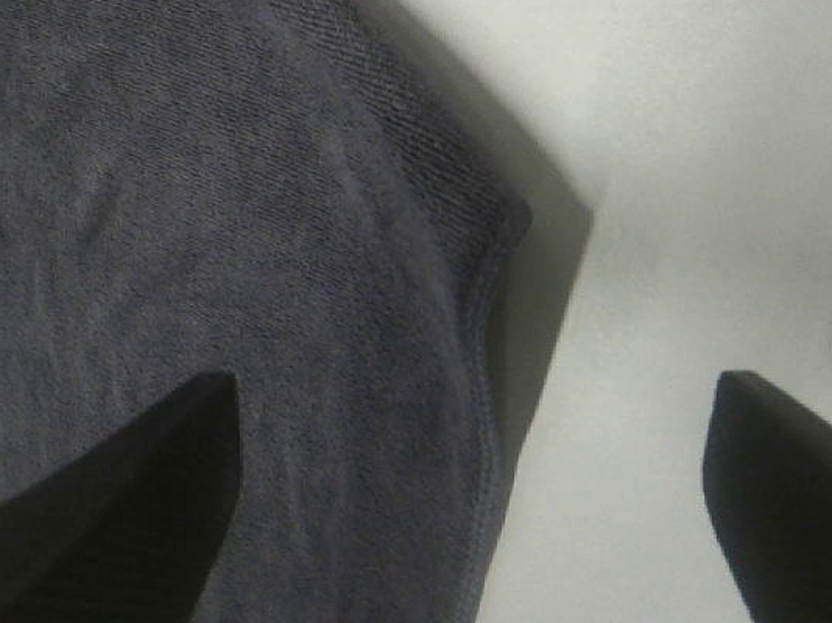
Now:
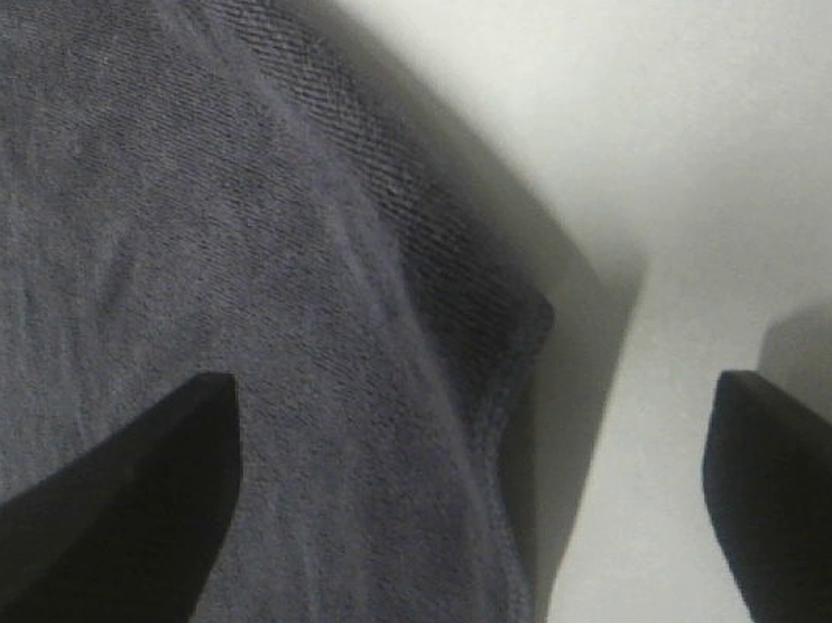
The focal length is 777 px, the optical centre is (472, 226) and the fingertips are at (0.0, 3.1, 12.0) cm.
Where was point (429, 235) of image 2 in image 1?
[429, 144]
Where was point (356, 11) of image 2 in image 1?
out of view
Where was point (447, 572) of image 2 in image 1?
[425, 454]
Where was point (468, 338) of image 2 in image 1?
[463, 228]
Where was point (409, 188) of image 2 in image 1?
[411, 104]
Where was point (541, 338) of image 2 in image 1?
[523, 229]
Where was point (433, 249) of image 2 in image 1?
[433, 155]
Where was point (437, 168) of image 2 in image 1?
[434, 89]
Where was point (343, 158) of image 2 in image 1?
[349, 80]
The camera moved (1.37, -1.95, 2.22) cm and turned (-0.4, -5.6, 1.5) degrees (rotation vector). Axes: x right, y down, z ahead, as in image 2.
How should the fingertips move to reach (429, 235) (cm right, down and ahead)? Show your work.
Match in image 1: (429, 144)
Lens distortion: small
Corrected for the turn = (429, 144) rotated by (0.4, 5.6, -1.5) degrees = (503, 139)
Disparity in y = 139 - 235 = -96 px
Pixels from centre = 139 - 226 = -87 px
Depth = (focal length × move down - pixels from centre × move ahead) / disparity = (777 × (-1.95) - (-87) × 2.22) / (-96) = (-1515.15 - (-193.14)) / (-96) = -1322.01 / (-96) = 13.8 cm
Right of the camera = (x - centre x) × depth / focal length = (429 - 472) × 13.8 / 777 = -0.8 cm
Down from the camera = (y - centre y) × depth / focal length = (235 - 226) × 13.8 / 777 = 0.2 cm
From the fingertips = (right, down, depth) - fingertips = (-0.8, 0.2, 13.8) - (0.0, 3.1, 12.0) = (-0.8, -2.9, 1.8) cm
Between the fingers? no
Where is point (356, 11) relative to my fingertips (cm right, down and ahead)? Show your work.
Match in image 1: out of view, so can't triangulate
Depth ≈ 15.8 cm
Right of the camera = (x - centre x) × depth / focal length = (356 - 472) × 15.8 / 777 = -2.4 cm
Down from the camera = (y - centre y) × depth / focal length = (11 - 226) × 15.8 / 777 = -4.4 cm
From the fingertips = (right, down, depth) - fingertips = (-2.4, -4.4, 15.8) - (0.0, 3.1, 12.0) = (-2.4, -7.5, 3.8) cm
Between the fingers? no
